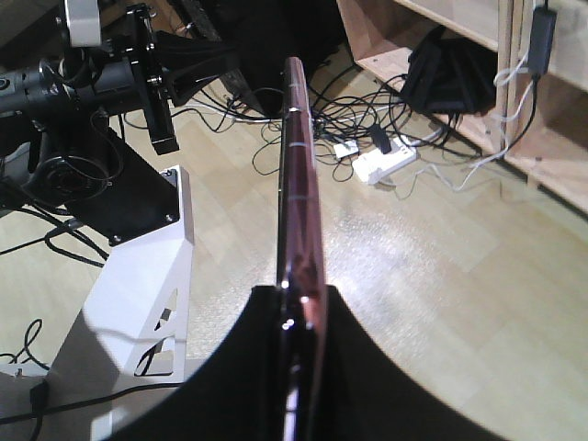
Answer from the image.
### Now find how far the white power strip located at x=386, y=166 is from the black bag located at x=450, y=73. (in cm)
about 30.9 cm

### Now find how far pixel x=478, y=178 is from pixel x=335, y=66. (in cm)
about 69.9 cm

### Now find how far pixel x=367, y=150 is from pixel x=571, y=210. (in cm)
about 58.5 cm

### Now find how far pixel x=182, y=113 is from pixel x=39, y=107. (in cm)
about 150.8 cm

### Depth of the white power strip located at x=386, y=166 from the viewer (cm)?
about 137.0 cm

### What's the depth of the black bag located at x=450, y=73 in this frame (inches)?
about 48.6 in

